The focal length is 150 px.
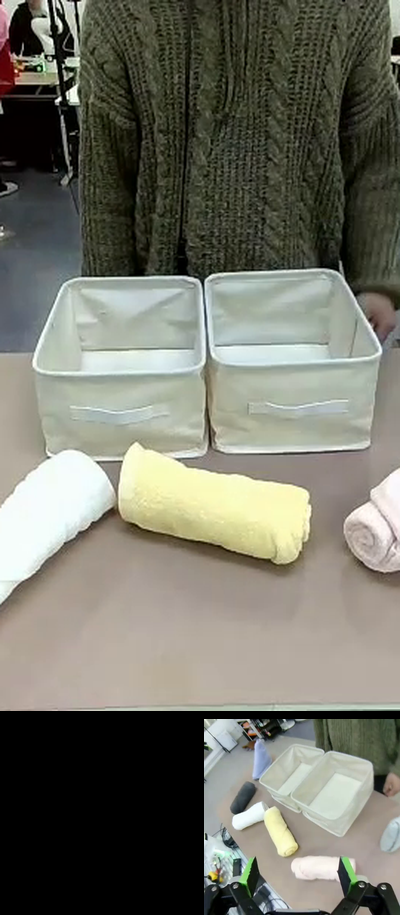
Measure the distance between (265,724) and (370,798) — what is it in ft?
9.101

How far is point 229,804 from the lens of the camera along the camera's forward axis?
92.0 cm

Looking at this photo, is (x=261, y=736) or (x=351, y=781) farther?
(x=261, y=736)

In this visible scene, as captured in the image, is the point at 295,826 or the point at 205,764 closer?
the point at 295,826

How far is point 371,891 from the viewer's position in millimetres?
91

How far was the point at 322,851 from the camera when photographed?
1.852ft

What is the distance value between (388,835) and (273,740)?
3079 mm

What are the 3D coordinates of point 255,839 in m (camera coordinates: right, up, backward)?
(-0.228, -0.110, -0.708)

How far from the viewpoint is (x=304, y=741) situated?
2.397m

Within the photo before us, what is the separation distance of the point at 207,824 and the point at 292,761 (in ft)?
7.748

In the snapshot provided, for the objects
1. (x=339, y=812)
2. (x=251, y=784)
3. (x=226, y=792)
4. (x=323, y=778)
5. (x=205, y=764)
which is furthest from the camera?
(x=205, y=764)

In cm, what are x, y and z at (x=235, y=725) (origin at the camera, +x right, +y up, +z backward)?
(-179.6, 254.3, -325.9)

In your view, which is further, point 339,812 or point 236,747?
point 236,747

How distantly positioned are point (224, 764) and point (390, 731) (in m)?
3.724

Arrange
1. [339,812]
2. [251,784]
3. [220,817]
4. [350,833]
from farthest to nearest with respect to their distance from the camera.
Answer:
[220,817], [251,784], [339,812], [350,833]

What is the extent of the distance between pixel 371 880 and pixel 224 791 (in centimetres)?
285.1

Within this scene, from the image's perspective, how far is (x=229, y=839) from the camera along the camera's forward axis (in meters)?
0.937

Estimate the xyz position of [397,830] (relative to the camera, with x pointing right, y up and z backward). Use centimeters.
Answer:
(25.3, -3.6, -33.6)

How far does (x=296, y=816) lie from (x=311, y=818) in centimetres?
9.5

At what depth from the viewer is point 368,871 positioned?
1.532ft

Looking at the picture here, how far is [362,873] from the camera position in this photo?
473mm

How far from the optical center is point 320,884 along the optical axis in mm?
509

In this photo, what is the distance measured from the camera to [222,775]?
2.935 m
